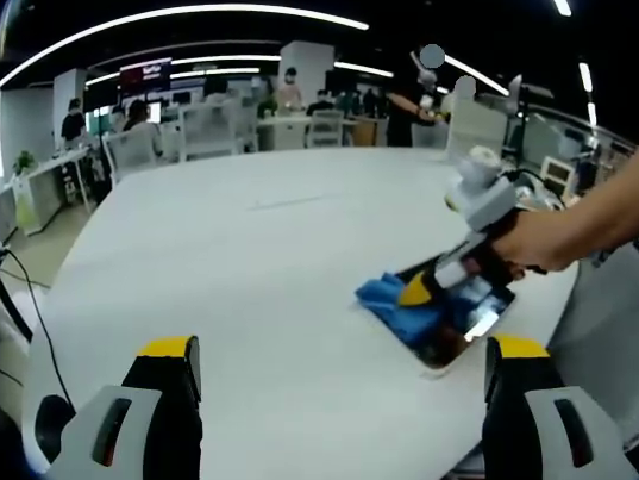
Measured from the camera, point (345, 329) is 11.2in away.
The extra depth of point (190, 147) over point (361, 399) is 62.1in.
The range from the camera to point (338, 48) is 147.4in.
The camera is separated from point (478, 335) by 10.1in.
